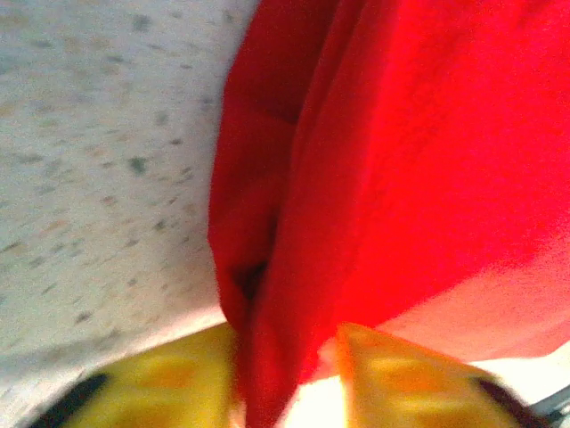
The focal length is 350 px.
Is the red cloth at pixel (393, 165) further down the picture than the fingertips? no
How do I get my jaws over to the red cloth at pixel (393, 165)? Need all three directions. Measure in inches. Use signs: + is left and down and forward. [-1.1, -1.6, +0.9]
